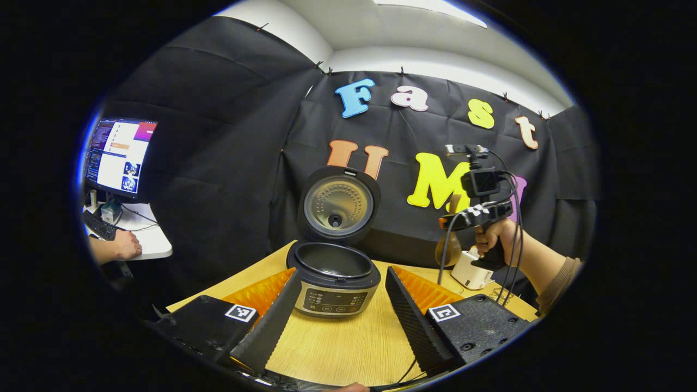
estimated 3D distance, the white chopstick holder near (471, 271) to the spot at pixel (359, 191): 0.614 metres
closer: the spot at pixel (323, 179) or the white chopstick holder near (471, 271): the spot at pixel (323, 179)
proximity winner the spot at pixel (359, 191) vs the spot at pixel (410, 84): the spot at pixel (359, 191)
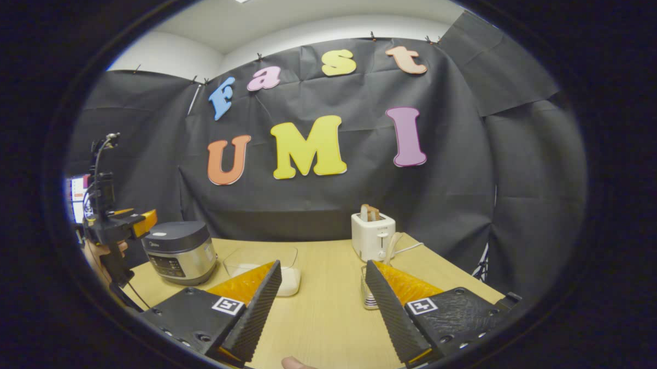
estimated 3D distance, the wooden table near (324, 313) to the spot at pixel (309, 318): 0.038 metres
closer: the spot at pixel (201, 269) or the wooden table near (324, 313): the wooden table near (324, 313)
proximity winner the spot at pixel (179, 236) vs the spot at pixel (236, 193): the spot at pixel (179, 236)
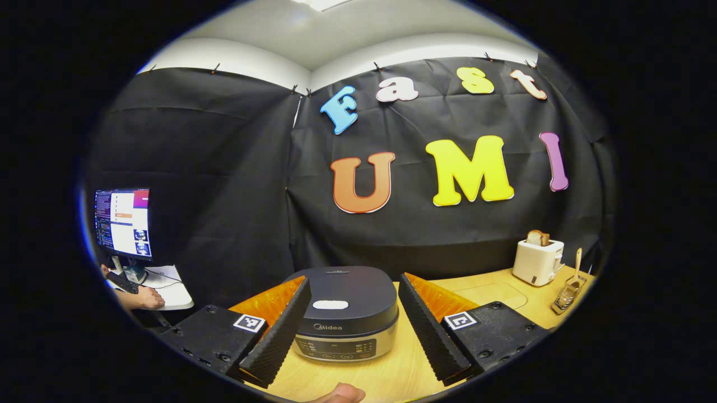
estimated 3D distance, the spot at pixel (265, 256) to the spot at pixel (311, 144): 0.724 metres
closer: the spot at pixel (452, 221) or the spot at pixel (364, 196): the spot at pixel (452, 221)
proximity winner the spot at pixel (265, 256) vs the spot at pixel (311, 144): the spot at pixel (265, 256)
